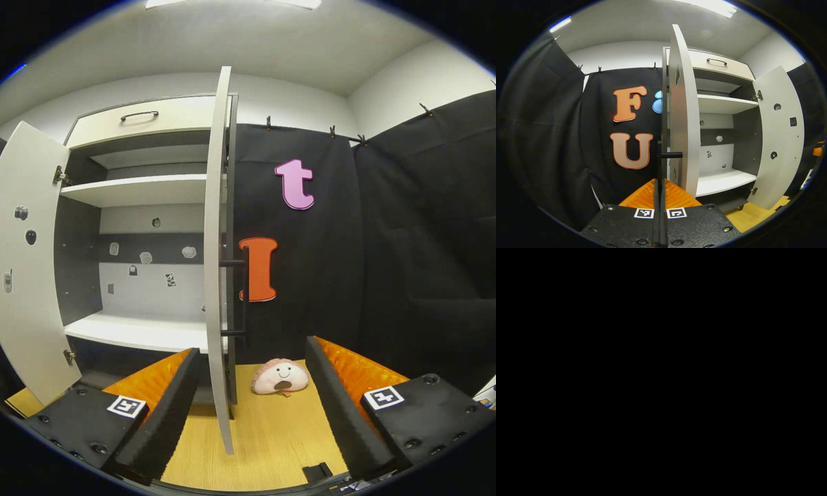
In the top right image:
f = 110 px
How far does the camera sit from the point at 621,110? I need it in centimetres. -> 36.8 cm.
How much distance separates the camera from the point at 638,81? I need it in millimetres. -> Close to 377 mm.
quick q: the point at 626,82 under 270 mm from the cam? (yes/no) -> No
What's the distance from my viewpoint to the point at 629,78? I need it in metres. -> 0.377 m.
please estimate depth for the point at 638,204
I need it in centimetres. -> About 6.3 cm from the camera.
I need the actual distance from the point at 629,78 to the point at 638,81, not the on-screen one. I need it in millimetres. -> About 43 mm.
